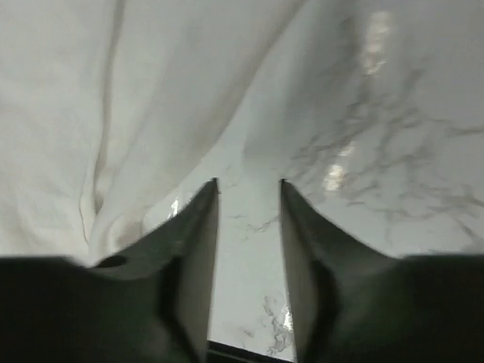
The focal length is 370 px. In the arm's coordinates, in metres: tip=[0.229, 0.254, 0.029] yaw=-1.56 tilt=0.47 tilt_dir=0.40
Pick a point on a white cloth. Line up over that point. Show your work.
White cloth: pixel (117, 34)
Where the gripper would land: (259, 162)
Error right in the image ≈ -0.060 m
Error up in the image ≈ 0.058 m
Image right, in the arm's axes = (cos(yaw), sin(yaw)) = (cos(-1.56), sin(-1.56)) = (0.011, -1.000)
Image up, in the arm's axes = (-sin(yaw), cos(yaw)) = (1.000, 0.011)
Move = error right × image right + error up × image up = -0.060 × (0.011, -1.000) + 0.058 × (1.000, 0.011) = (0.057, 0.061) m
New position = tip + move = (0.229, 0.254) + (0.057, 0.061) = (0.286, 0.315) m
Distance to move = √(0.057² + 0.061²) = 0.083 m
Lined up before moving (within 0.02 m)? 0.083 ≥ 0.02, so no
